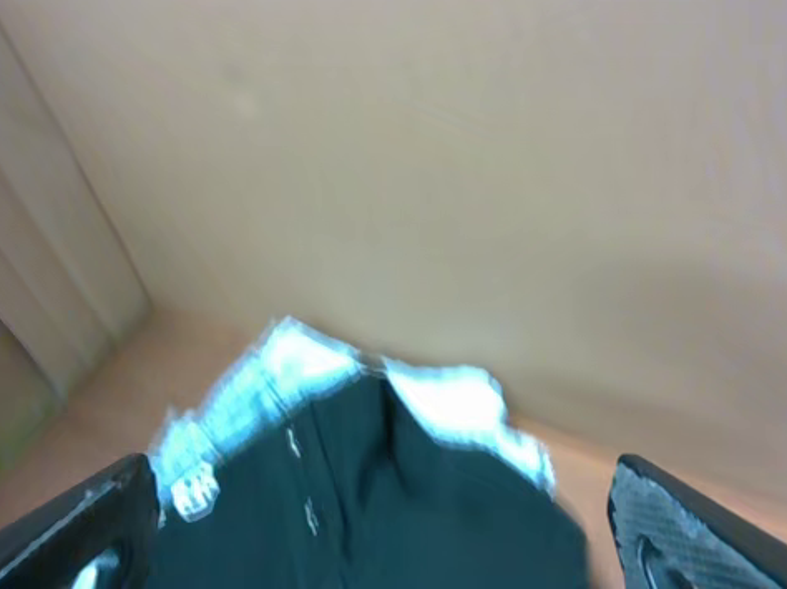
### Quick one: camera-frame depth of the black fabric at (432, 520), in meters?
0.266 meters

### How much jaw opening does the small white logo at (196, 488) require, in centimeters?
2.4 centimeters

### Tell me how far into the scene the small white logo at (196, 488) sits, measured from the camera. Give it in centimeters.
29.8 centimeters

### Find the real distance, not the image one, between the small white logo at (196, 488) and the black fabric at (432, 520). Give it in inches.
5.2 inches

